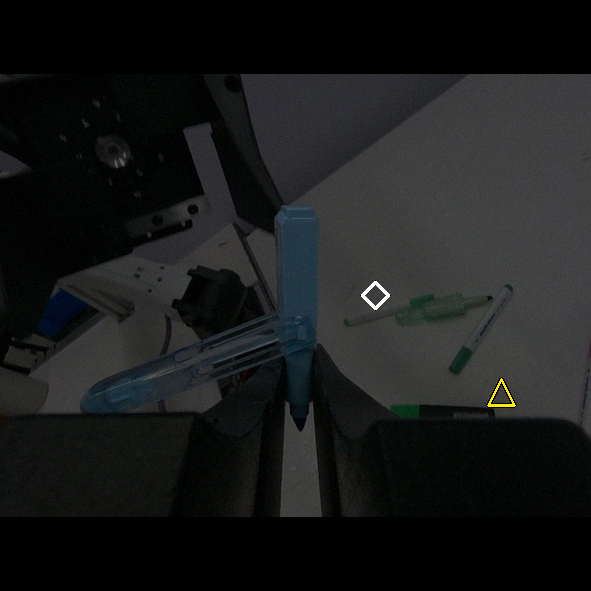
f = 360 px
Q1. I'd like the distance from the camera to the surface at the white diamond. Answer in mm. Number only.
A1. 507

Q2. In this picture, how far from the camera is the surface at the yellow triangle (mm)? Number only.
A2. 371

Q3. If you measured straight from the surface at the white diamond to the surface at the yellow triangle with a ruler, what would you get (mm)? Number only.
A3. 200

